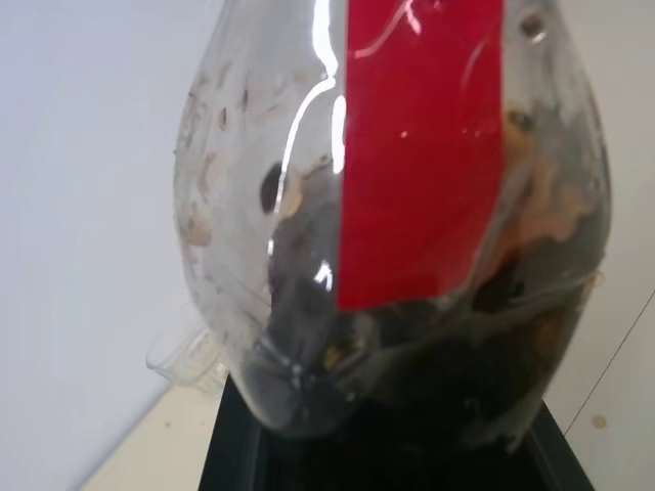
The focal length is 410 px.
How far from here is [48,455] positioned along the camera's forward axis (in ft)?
1.514

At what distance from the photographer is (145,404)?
1.646 ft

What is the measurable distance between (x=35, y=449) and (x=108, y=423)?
0.248ft

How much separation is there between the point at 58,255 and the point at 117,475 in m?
0.256

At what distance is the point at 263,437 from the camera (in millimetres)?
65

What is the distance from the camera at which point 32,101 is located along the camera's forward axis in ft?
1.305

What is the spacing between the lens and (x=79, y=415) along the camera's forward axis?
18.47 inches

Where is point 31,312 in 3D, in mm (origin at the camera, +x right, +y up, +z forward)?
(-318, -71, 428)

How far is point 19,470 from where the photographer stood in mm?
449

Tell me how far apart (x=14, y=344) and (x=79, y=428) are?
0.127 meters

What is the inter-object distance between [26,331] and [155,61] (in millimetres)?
329

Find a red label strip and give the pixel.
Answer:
[424, 144]

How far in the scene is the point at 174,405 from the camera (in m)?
0.469

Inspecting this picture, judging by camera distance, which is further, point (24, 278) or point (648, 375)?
point (24, 278)

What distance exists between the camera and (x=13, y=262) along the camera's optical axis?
0.414 meters

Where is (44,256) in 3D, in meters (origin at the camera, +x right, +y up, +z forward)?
(-0.301, -0.010, 0.425)

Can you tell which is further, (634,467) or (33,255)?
(33,255)
